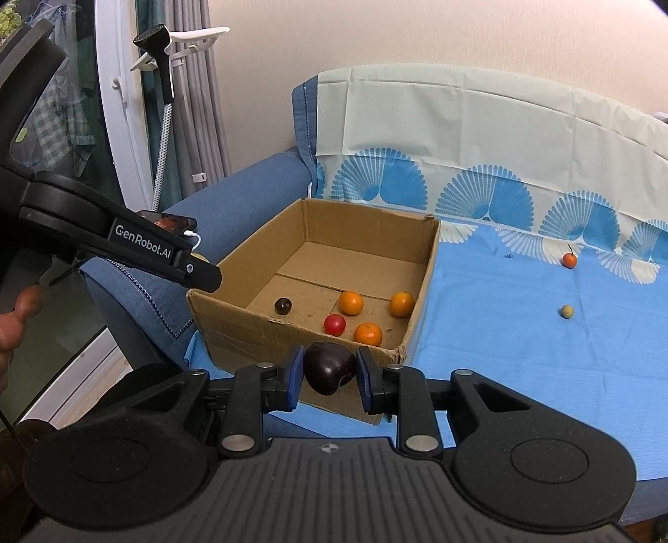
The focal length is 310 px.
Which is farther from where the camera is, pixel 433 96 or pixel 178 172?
pixel 178 172

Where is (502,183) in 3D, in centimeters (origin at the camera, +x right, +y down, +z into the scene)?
(44.0, -24.9, 69.4)

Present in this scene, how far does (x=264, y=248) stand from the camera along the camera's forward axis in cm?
52.9

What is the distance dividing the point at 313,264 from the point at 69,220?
530 mm

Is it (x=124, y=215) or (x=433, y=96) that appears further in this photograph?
(x=433, y=96)

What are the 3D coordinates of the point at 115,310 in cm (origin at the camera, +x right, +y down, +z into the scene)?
(-31.9, 4.5, 38.2)

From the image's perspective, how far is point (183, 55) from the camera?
26.30 inches

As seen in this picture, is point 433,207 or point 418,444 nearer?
point 418,444

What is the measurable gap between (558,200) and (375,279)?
22.26 inches

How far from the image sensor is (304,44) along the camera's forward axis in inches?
32.50

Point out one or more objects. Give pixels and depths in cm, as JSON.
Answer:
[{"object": "small greenish fruit", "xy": [566, 311], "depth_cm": 46.1}, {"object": "dark purple fruit", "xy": [327, 367], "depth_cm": 12.4}, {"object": "small orange-red fruit", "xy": [569, 260], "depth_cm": 57.3}, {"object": "cardboard box", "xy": [234, 321], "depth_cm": 36.2}, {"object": "white stand", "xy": [202, 34], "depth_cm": 60.1}]

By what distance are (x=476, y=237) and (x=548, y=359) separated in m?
0.375

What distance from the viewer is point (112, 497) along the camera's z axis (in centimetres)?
3.4

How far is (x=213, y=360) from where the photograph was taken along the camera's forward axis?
0.432 m

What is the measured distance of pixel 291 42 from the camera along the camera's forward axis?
32.78 inches

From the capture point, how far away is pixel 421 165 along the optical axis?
75.0cm

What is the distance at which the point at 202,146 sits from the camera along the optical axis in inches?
39.90

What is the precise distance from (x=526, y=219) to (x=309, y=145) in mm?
631
